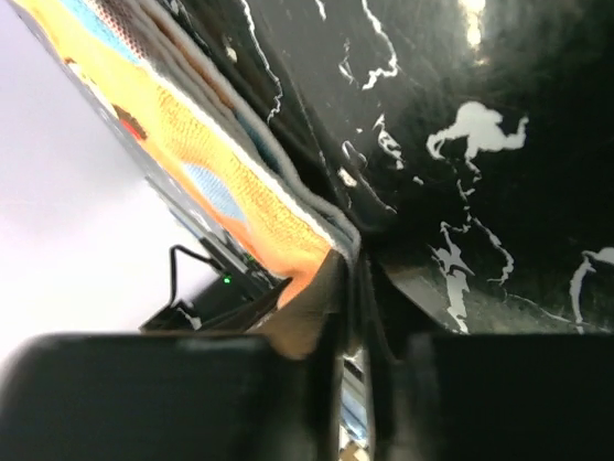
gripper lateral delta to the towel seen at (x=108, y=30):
left 3 inches
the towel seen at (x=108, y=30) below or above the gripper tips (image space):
above
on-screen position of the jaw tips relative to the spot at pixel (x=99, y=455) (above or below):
above
